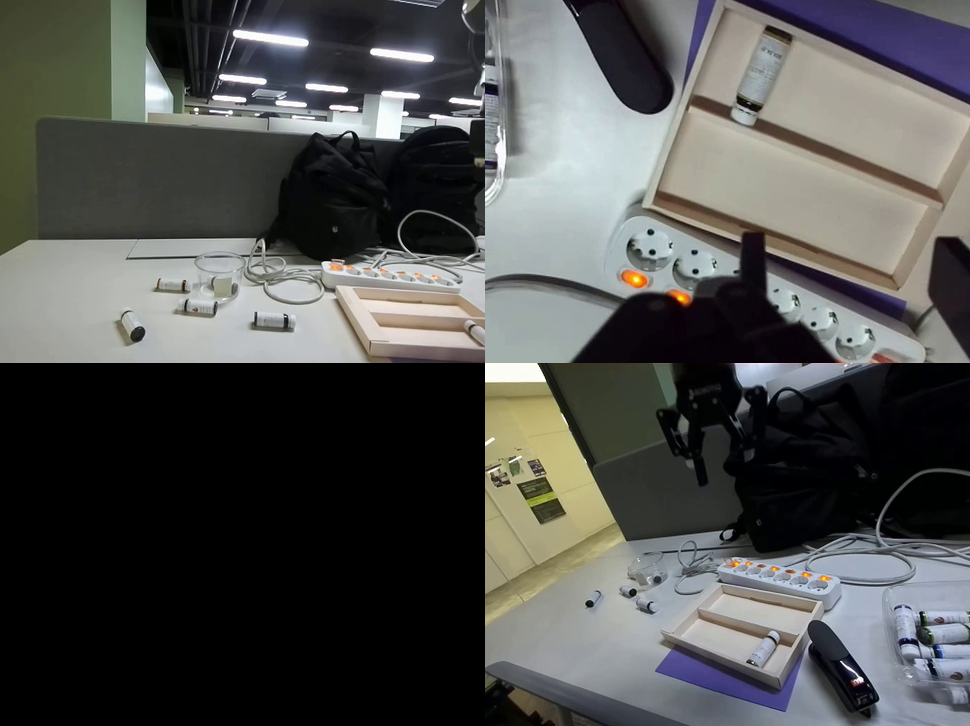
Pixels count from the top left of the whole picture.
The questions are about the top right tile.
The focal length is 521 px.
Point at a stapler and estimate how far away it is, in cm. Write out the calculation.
Location: (613, 37)
Opposite edges: (587, 42), (629, 16)
Size in the image = √((629 − 587)² + (42 − 16)²) = 49 px
True size ≈ 3.6 cm
Distance from the camera = focal length × true size / size in the image = 521 × 3.6 / 49 = 38.3 cm
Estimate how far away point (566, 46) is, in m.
0.413
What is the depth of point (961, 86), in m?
0.467
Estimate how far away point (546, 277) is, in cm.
47.3
